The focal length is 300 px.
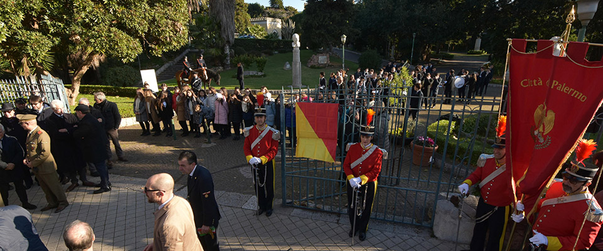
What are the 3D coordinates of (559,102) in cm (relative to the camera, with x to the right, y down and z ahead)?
(252, -22, 290)

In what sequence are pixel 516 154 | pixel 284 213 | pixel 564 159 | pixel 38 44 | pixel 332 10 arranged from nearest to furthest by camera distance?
pixel 564 159 → pixel 516 154 → pixel 284 213 → pixel 38 44 → pixel 332 10

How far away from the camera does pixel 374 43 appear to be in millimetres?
41406

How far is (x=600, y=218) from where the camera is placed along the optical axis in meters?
2.84

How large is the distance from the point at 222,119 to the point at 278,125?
2.29 meters

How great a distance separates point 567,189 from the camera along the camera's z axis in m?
3.03

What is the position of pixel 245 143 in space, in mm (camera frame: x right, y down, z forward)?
(-982, 316, 5227)

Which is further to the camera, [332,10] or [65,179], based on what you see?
[332,10]

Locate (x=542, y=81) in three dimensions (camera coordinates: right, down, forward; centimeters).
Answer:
(250, -45, 307)

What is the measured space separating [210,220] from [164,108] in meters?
7.35

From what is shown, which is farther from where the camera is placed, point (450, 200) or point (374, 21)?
point (374, 21)

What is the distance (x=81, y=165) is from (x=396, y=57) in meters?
39.9

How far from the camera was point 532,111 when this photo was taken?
3156mm

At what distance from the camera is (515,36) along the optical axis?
78.7ft

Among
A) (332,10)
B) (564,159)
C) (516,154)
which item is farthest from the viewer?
(332,10)

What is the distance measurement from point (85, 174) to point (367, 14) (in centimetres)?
3970

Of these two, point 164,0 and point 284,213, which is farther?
point 164,0

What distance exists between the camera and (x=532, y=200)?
3.31m

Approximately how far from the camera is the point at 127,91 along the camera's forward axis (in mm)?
19141

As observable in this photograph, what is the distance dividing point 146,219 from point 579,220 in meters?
6.23

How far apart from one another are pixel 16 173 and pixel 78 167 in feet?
3.77

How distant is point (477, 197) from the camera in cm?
482

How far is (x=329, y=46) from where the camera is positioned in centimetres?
3575
